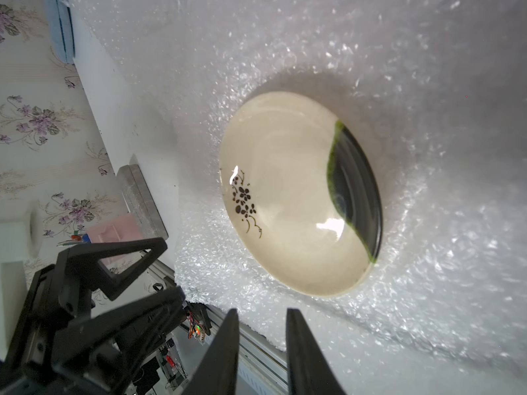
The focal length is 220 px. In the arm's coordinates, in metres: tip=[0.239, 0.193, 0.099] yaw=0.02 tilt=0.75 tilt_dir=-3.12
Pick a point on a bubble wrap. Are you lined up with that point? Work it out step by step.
Bubble wrap: at (438, 103)
Going straight down, the gripper lands at: (349, 229)
Error right in the image ≈ 0.027 m
Error up in the image ≈ 0.078 m
Image right, in the arm's axes = (cos(yaw), sin(yaw)) = (cos(0.02), sin(0.02)) = (1.000, 0.020)
Image up, in the arm's axes = (-sin(yaw), cos(yaw)) = (-0.020, 1.000)
Move = error right × image right + error up × image up = 0.027 × (1.000, 0.020) + 0.078 × (-0.020, 1.000) = (0.025, 0.079) m
New position = tip + move = (0.239, 0.193) + (0.025, 0.079) = (0.264, 0.272) m
Length of the move = √(0.025² + 0.079²) = 0.083 m
Lined up (within 0.02 m)? 0.083 ≥ 0.02, so no
